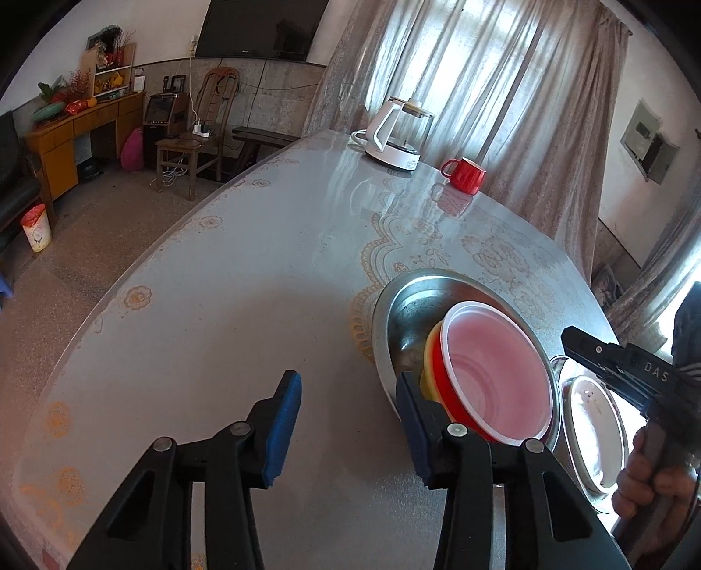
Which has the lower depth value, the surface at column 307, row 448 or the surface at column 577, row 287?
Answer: the surface at column 307, row 448
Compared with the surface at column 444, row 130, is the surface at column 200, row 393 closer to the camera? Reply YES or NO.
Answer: YES
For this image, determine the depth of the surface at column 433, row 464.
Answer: 65mm
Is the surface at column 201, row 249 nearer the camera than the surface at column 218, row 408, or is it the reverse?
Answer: the surface at column 218, row 408
